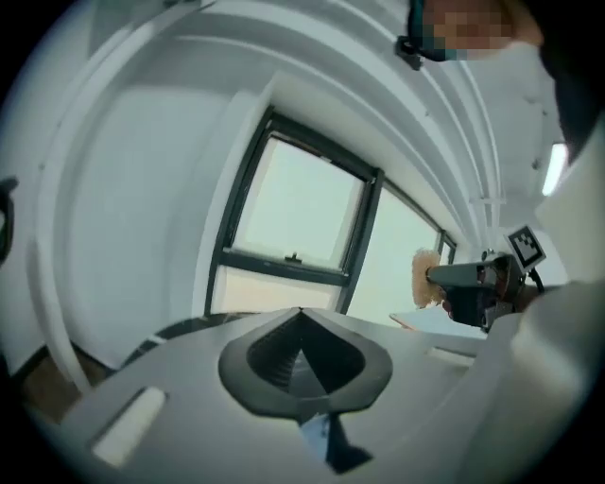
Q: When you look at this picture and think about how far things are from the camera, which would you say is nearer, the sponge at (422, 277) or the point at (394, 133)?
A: The sponge at (422, 277).
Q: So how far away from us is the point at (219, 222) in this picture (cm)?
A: Approx. 64.3cm.
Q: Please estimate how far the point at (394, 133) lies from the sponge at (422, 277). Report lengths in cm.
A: Approx. 99.0cm.
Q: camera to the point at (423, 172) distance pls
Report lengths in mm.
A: Approx. 846mm.
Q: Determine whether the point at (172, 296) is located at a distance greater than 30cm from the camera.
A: Yes.
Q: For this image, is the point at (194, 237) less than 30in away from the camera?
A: Yes.
